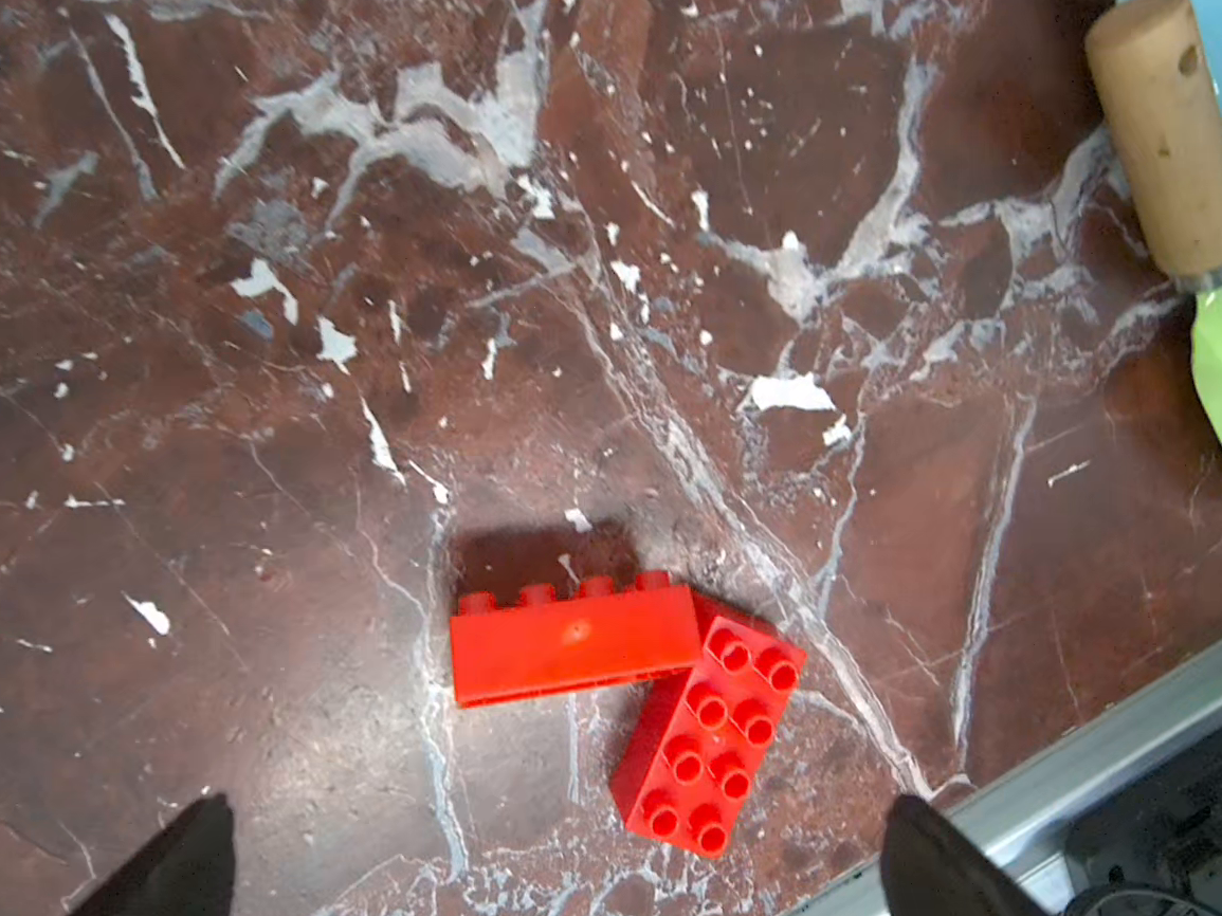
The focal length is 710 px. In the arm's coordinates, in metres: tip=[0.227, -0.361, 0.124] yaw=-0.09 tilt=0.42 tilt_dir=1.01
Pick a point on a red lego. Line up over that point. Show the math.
Red lego: at (711, 710)
Where the gripper would land: (480, 621)
Error right in the picture ~ 0.066 m
Error up in the picture ~ -0.032 m
Picture right, in the arm's axes = (cos(yaw), sin(yaw)) = (cos(-0.09), sin(-0.09)) = (0.996, -0.090)
Picture up, in the arm's axes = (-sin(yaw), cos(yaw)) = (0.090, 0.996)
Move = error right * picture right + error up * picture up = 0.066 * (0.996, -0.090) + (-0.032) * (0.090, 0.996) = (0.063, -0.038) m
New position = tip + move = (0.227, -0.361) + (0.063, -0.038) = (0.290, -0.399) m
Length of the move = sqrt(0.063**2 + (-0.038)**2) = 0.074 m
Lined up already (within 0.02 m)? 0.074 >= 0.02, so no
